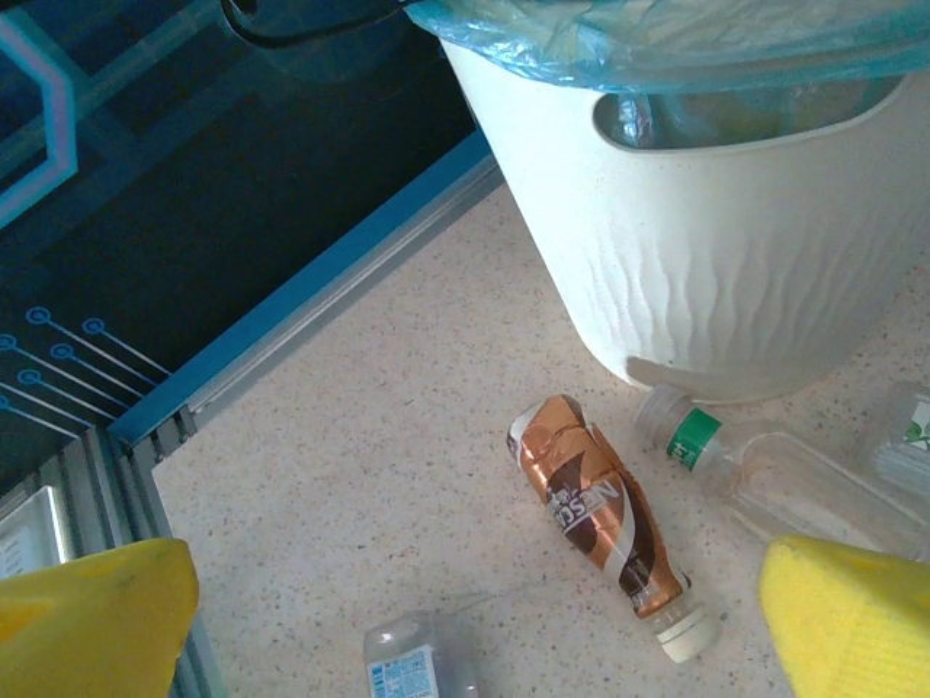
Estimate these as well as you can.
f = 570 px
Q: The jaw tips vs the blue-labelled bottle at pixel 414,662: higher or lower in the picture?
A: In the picture, the jaw tips appear higher than the blue-labelled bottle at pixel 414,662.
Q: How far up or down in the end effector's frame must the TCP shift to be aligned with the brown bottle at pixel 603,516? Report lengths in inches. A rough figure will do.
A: Shift 6 inches down.
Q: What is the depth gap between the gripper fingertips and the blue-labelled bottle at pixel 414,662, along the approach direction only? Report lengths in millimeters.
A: Approx. 142 millimeters.
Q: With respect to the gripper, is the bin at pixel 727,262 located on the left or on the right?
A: I'd say right.
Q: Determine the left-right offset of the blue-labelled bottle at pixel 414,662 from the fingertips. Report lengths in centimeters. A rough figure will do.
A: Roughly 3 centimeters to the left.
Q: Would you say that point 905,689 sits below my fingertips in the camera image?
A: Yes.
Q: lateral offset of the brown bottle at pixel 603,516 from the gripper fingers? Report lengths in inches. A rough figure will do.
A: 3 inches to the right, roughly.
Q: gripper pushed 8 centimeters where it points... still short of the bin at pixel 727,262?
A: Yes.
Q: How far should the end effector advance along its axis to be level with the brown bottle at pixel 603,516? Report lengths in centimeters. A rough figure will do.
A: About 18 centimeters along the axis.
